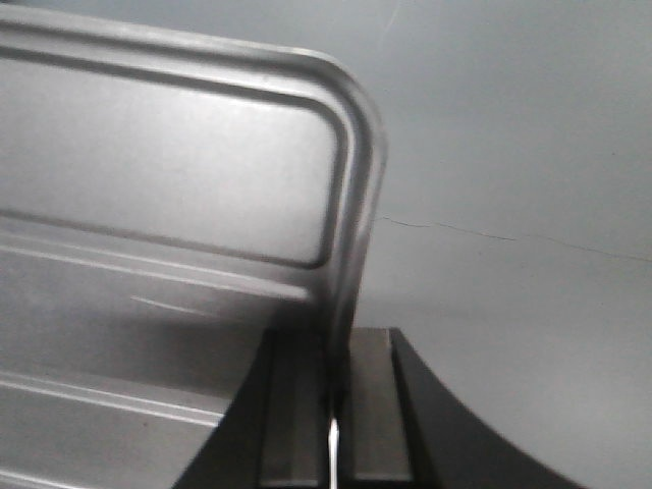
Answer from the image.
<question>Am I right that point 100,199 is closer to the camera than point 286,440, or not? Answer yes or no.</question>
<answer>no</answer>
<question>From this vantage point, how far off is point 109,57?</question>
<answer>roughly 105mm</answer>
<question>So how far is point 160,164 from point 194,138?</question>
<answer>roughly 10mm</answer>
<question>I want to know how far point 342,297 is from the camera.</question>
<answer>roughly 113mm</answer>
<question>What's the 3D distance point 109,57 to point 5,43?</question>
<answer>roughly 21mm</answer>
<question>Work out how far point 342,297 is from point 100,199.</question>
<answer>roughly 60mm</answer>
